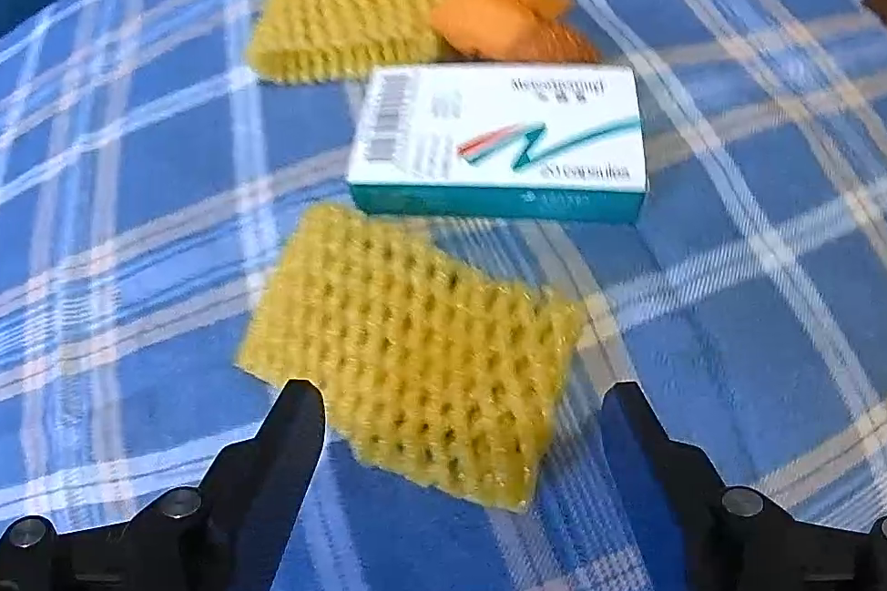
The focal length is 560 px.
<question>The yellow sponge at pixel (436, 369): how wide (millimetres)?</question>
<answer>58</answer>
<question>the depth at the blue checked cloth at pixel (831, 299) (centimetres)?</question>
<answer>15.1</answer>
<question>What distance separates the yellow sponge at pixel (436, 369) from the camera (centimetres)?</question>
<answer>13.9</answer>
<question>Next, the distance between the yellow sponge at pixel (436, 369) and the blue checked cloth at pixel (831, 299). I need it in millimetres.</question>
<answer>125</answer>
